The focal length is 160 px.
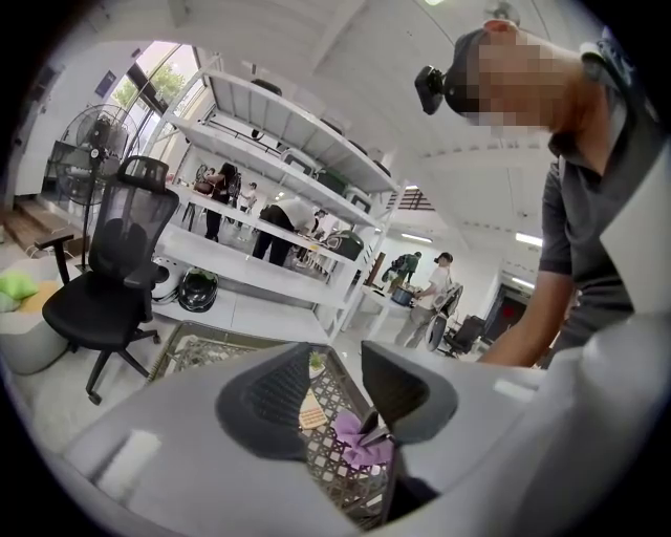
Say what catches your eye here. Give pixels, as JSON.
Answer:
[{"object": "cloth", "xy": [362, 439]}]

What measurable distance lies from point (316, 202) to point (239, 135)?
19.980 ft

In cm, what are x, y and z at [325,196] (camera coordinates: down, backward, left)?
(-59.5, -127.3, 10.6)

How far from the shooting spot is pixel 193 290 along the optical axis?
0.956m

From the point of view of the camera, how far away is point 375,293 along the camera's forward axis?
1.982 m

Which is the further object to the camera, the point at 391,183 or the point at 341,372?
the point at 391,183

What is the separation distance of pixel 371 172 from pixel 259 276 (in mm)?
1302

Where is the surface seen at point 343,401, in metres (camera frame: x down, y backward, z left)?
(0.444, -0.429, -0.017)

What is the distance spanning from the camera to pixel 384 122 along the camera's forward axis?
1.565m

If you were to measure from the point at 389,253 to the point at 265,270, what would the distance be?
4.989 meters

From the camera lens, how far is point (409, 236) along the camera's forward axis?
16.363ft

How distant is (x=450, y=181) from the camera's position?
2092mm

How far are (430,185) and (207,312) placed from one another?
3324 mm

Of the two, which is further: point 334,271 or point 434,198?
point 434,198

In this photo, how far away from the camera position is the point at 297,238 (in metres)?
1.093

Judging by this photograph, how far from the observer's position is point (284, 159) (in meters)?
1.052

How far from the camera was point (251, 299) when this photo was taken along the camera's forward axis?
61.10 inches

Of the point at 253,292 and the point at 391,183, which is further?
the point at 253,292
